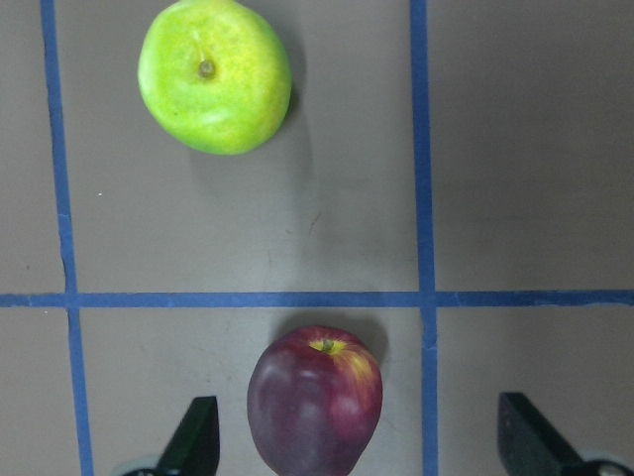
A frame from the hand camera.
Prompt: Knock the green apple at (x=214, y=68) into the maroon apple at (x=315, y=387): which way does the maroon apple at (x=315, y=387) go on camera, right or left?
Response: Right

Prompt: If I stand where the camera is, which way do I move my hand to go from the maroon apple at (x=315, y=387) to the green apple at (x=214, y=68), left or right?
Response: Left

